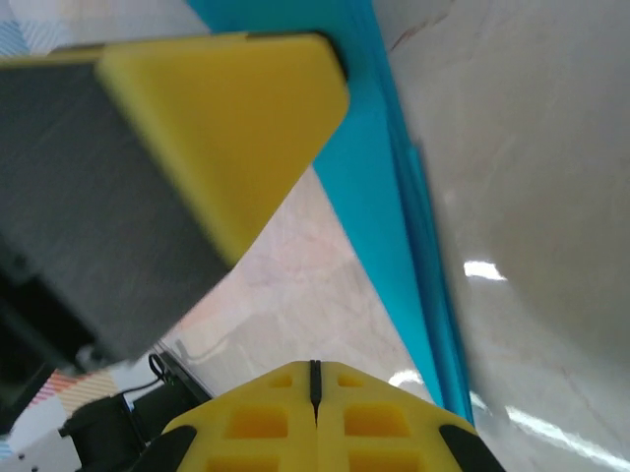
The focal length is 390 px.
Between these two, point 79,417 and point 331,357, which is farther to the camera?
point 79,417

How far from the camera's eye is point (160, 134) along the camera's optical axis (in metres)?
0.055

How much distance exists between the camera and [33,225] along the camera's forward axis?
0.062 m

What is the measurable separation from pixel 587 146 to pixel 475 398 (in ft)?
0.253

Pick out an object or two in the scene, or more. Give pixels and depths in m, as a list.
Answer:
- paper [394, 196]: 0.107 m

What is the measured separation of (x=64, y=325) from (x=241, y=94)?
6.4 cm

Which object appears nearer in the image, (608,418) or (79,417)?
(608,418)

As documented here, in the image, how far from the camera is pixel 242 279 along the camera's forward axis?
0.733ft

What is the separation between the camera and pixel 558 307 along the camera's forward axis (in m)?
0.083

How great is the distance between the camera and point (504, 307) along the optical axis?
0.308 feet

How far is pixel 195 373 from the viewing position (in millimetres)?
452

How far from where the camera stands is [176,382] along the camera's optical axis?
49.6 centimetres

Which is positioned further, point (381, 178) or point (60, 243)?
point (381, 178)

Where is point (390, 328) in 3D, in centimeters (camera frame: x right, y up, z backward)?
(2.7, -3.1, -13.2)

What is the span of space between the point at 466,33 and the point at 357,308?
0.311ft

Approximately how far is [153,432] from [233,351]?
0.241 meters

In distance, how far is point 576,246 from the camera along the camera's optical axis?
7.6cm

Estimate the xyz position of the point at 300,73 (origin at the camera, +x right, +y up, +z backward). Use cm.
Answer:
(-0.2, 2.9, -6.9)
